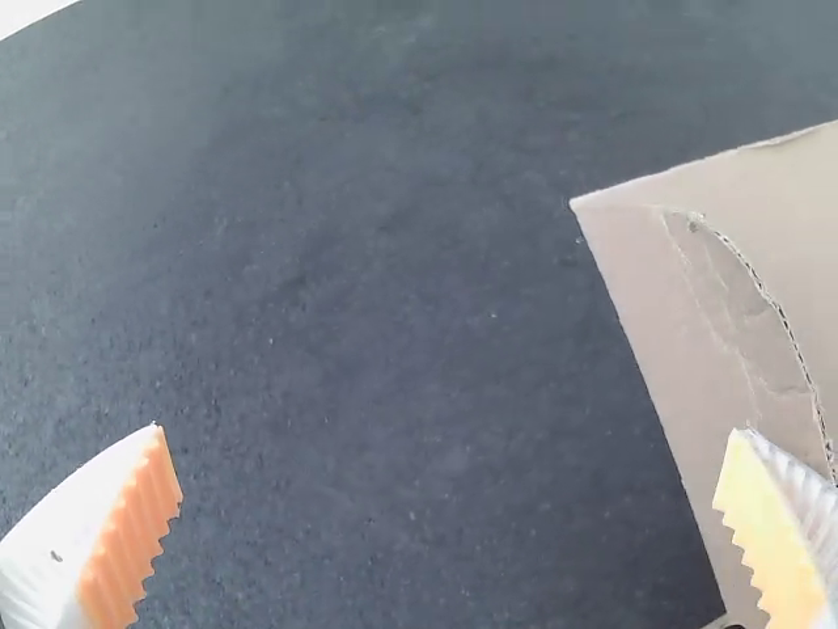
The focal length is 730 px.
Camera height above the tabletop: 28 cm.
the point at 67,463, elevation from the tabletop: 0 cm.
